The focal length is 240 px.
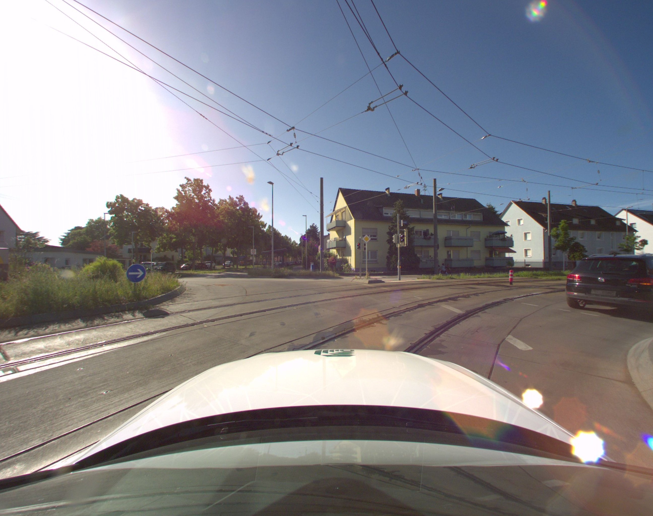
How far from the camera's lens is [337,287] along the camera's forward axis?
1248cm

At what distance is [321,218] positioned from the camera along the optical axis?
25274 millimetres

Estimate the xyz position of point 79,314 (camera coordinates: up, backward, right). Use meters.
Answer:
(-1.44, -6.17, -6.35)

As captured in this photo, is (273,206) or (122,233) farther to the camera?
(122,233)

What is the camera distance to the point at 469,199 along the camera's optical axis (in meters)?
41.4

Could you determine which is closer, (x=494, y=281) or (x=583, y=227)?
(x=494, y=281)

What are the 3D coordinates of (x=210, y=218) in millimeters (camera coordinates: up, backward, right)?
(5654, -37093, -18333)

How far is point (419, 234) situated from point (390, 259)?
459 inches

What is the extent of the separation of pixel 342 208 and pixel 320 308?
2675cm

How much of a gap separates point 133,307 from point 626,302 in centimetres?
1297

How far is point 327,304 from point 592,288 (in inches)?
283

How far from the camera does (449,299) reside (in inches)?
354

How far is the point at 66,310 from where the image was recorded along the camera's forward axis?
6103 millimetres

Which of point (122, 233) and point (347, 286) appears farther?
point (122, 233)

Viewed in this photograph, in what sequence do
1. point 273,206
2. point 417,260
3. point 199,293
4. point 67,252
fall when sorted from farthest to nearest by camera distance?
1. point 67,252
2. point 417,260
3. point 273,206
4. point 199,293

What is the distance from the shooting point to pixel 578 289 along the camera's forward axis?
6.69m

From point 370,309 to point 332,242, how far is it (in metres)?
27.3

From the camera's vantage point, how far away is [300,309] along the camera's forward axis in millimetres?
7186

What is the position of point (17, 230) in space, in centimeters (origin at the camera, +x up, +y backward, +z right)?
(323, -3099, -3980)

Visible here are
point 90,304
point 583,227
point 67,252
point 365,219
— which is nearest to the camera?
point 90,304

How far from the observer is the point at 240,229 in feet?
136

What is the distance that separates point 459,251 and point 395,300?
1194 inches

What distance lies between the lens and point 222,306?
24.6 ft
